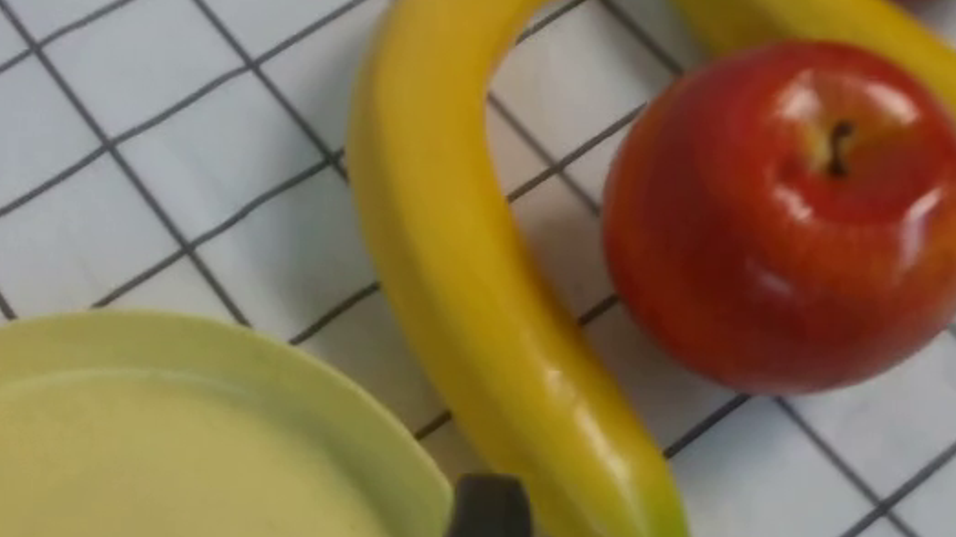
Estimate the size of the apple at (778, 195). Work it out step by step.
Physical size ≈ 7.3 cm
Endpoints: (695, 71), (891, 365)
Apparent size = √((891 - 695)² + (365 - 71)²) = 353 px
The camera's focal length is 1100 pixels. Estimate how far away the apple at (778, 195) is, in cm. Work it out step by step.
Distance = focal length × physical size / apparent size = 1100 × 7.3 / 353 = 22.7 cm
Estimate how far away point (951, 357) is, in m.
0.275
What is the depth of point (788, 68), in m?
0.228
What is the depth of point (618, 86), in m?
0.313
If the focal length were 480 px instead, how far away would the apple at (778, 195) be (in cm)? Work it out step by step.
Distance = focal length × physical size / apparent size = 480 × 7.3 / 353 = 9.9 cm
